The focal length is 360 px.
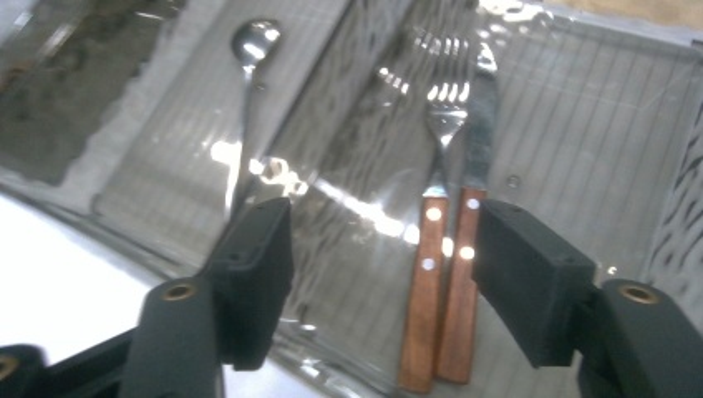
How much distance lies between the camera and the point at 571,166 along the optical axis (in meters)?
0.204

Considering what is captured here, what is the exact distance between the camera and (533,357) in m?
0.074

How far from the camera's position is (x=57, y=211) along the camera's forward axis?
25.4 centimetres

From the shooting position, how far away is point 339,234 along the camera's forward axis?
0.698 ft

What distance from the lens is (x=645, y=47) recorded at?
0.222m

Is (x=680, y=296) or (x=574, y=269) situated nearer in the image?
(x=574, y=269)

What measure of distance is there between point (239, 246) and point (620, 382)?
70mm

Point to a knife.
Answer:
(468, 267)

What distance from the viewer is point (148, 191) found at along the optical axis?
0.246 meters

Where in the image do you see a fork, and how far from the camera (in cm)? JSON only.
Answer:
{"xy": [431, 249], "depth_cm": 19.7}

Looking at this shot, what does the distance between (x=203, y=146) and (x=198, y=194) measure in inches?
1.41

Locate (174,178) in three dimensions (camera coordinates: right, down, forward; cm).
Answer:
(-12.0, -1.4, 24.6)

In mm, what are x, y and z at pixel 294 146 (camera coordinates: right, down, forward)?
(-26, -24, 168)

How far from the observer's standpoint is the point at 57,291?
0.766ft

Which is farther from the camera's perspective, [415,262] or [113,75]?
[113,75]

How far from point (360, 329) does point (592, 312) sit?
14.3cm

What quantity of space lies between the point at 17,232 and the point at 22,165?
5.5cm

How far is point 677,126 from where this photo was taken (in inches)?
7.97

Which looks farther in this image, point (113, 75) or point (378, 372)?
point (113, 75)
